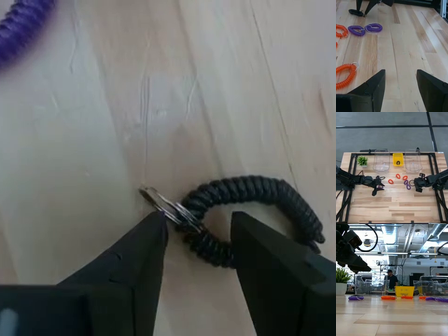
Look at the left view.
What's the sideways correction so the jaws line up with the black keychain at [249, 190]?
right 1.9 cm
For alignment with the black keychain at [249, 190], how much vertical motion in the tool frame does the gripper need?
up 1.1 cm
